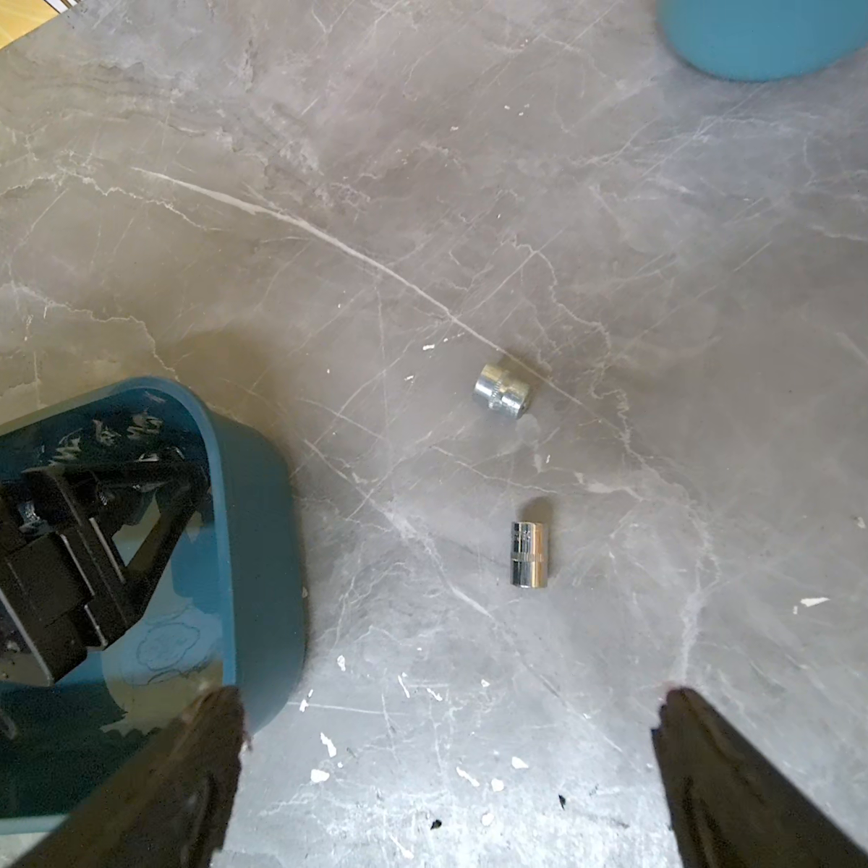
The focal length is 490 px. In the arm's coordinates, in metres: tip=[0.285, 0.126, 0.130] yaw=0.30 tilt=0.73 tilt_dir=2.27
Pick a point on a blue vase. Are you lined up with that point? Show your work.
Blue vase: pixel (751, 40)
Spot straight below the gripper: (531, 621)
Offset right in the image ≈ 0.099 m
Offset up in the image ≈ 0.219 m
Image right, in the arm's axes = (cos(yaw), sin(yaw)) = (cos(0.30), sin(0.30)) = (0.955, 0.296)
Image up, in the arm's axes = (-sin(yaw), cos(yaw)) = (-0.296, 0.955)
Move = offset right × image right + offset up × image up = 0.099 × (0.955, 0.296) + 0.219 × (-0.296, 0.955) = (0.030, 0.238) m
Goal = tip + move = (0.285, 0.126) + (0.030, 0.238) = (0.315, 0.364) m
Length of the move = √(0.030² + 0.238²) = 0.240 m
Lined up (within 0.02 m)? 0.240 ≥ 0.02, so no
